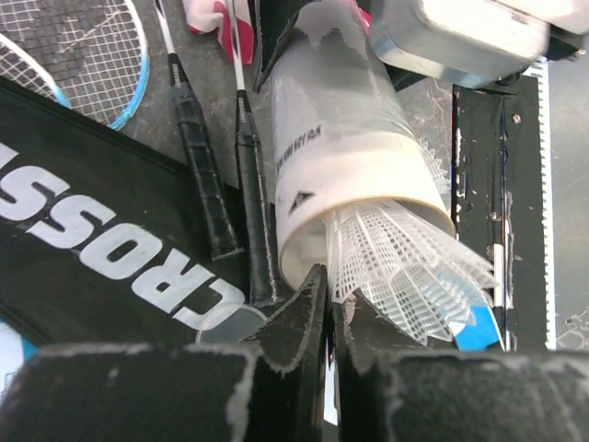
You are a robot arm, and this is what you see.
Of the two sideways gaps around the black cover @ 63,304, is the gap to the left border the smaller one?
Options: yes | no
yes
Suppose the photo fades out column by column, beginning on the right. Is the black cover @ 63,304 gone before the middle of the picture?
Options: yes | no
no
